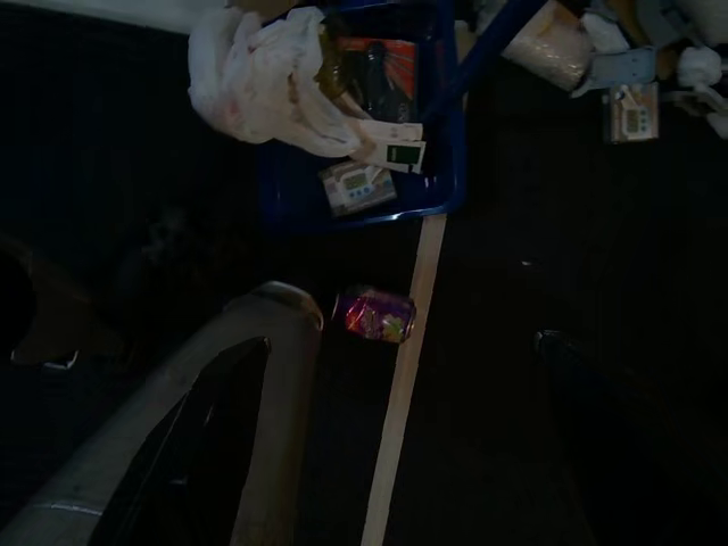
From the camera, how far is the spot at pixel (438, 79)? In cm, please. Somewhere near 55 centimeters.
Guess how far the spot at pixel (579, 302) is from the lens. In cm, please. It's 63 centimeters away.
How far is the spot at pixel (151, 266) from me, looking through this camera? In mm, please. Looks like 634 millimeters.
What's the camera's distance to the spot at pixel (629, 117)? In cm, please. Roughly 59 centimeters from the viewpoint.
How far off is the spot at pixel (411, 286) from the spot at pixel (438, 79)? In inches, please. About 11 inches.
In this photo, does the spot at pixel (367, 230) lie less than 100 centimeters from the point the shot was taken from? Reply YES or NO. YES
